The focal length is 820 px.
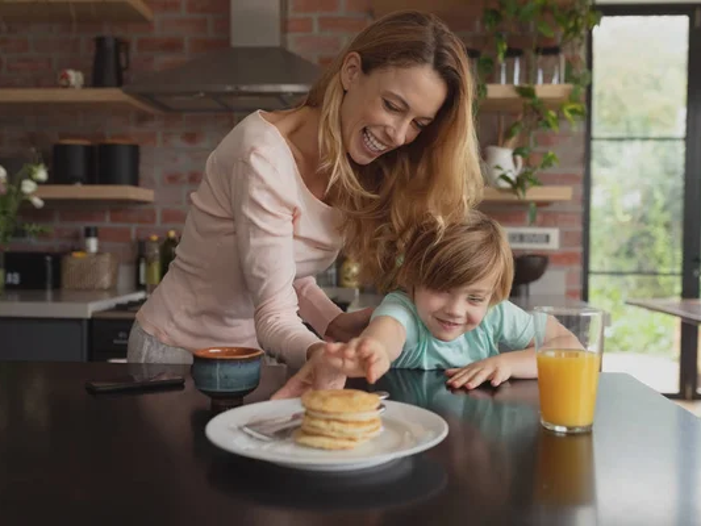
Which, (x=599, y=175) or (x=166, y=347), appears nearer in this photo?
(x=166, y=347)

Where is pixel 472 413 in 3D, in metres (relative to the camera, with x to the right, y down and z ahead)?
(0.16, 0.19, 1.05)

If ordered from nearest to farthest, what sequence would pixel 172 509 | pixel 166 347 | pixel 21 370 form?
pixel 172 509
pixel 21 370
pixel 166 347

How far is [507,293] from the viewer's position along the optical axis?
1.54 metres

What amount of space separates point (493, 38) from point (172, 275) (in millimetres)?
2327

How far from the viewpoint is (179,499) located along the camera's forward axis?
710mm

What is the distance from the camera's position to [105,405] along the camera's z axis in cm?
107

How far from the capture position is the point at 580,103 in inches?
132

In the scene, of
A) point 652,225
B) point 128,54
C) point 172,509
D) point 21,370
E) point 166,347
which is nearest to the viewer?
point 172,509

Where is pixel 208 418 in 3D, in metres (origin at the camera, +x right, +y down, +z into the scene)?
(-0.17, 0.19, 1.01)

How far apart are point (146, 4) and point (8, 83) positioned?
2.37 feet

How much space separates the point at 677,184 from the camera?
4.47m

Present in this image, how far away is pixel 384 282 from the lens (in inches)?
62.0

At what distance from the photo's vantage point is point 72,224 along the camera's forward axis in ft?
12.3

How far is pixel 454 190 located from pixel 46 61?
2.77 meters

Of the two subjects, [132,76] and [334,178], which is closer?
[334,178]

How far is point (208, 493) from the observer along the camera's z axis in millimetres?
724

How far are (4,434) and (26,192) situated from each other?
95.8 inches

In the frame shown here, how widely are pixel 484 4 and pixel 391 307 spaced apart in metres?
2.32

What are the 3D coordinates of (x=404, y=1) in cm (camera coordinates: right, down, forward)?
(23, -111, 348)

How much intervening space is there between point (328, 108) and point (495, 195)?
2.01m

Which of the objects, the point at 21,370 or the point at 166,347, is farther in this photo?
the point at 166,347

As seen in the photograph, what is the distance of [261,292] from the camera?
4.29 feet
